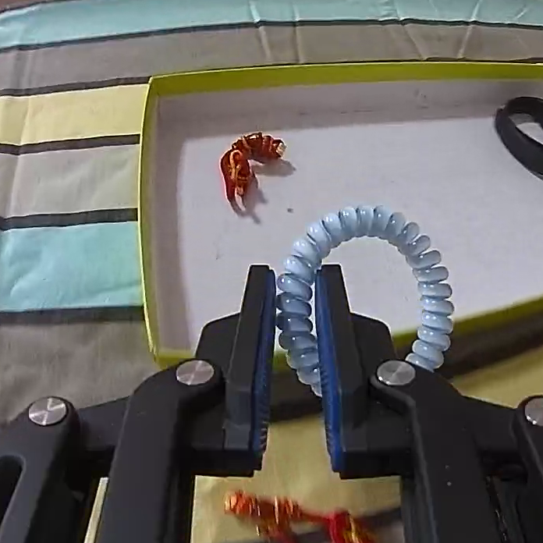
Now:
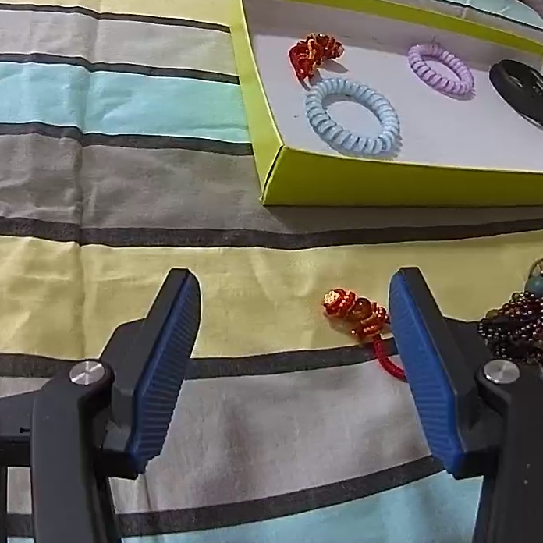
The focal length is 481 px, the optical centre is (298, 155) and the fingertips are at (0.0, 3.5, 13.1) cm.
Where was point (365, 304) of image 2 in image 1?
[267, 505]
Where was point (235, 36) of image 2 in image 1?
[145, 161]
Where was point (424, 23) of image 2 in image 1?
[399, 77]
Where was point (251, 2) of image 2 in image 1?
[172, 105]
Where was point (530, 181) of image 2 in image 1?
[526, 308]
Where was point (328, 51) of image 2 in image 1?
[263, 155]
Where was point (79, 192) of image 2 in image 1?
out of view
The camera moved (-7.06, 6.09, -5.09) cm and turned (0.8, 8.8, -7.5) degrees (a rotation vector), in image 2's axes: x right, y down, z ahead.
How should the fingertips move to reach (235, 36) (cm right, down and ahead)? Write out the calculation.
In image 1: (145, 161)
Lens distortion: small
Without the rotation = (145, 161) rotated by (-0.8, -8.8, 7.5) degrees = (59, 142)
Shift in x = 59 − 235 = -176 px
Pixels from centre = 59 − 298 = -239 px
Depth = (focal length × move right − pixels from centre × move ahead) / shift = (481 × (-7.06) − (-239) × (-5.09)) / (-176) = (-3395.86 − 1216.51) / (-176) = -4612.37 / (-176) = 26.2 cm
Right of the camera ≈ -3.5 cm
Down from the camera ≈ -6.7 cm
From the fingertips = (right, down, depth) − fingertips = (-3.5, -6.7, 26.2) − (0.0, 3.5, 13.1) = (-3.5, -10.2, 13.1) cm
Between the fingers? no
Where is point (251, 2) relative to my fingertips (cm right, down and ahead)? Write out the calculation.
In image 1: (172, 105)
Lens distortion: small
Without the rotation = (172, 105) rotated by (-0.8, -8.8, 7.5) degrees = (97, 87)
Shift in x = 97 − 251 = -154 px
Pixels from centre = 97 − 298 = -201 px
Depth = (focal length × move right − pixels from centre × move ahead) / shift = (481 × (-7.06) − (-201) × (-5.09)) / (-154) = (-3395.86 − 1023.09) / (-154) = -4418.95 / (-154) = 28.7 cm
Right of the camera ≈ -2.9 cm
Down from the camera ≈ -9.5 cm
From the fingertips = (right, down, depth) − fingertips = (-2.9, -9.5, 28.7) − (0.0, 3.5, 13.1) = (-2.9, -13.0, 15.6) cm
Between the fingers? no
